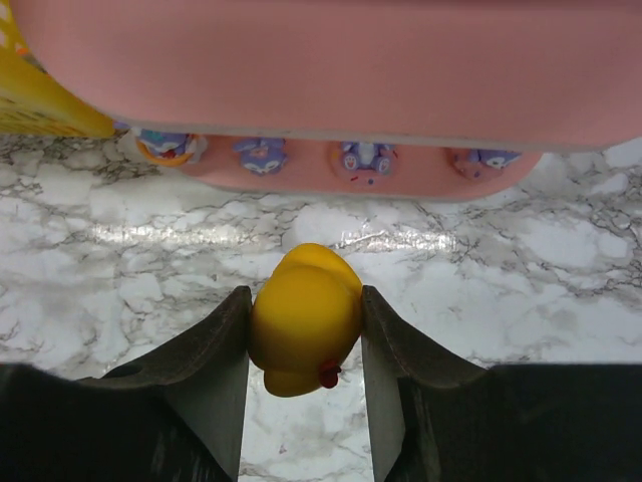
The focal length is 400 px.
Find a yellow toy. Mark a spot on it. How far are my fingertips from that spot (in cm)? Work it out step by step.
Where the fingertips would meet: at (307, 295), depth ≈ 14.9 cm
Yellow toy: at (306, 311), depth ≈ 12.3 cm
Ahead = object depth - fingertip depth = 12.3 - 14.9 = -2.6 cm
Right of the fingertips ≈ 0.1 cm
Down from the fingertips ≈ 0.2 cm
Straight-line distance = √(ahead² + right² + down²) = √((-2.6)² + 0.1² + 0.2²) = 2.6 cm
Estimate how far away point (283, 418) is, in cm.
39.0
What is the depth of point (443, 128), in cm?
20.5
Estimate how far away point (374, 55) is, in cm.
20.6
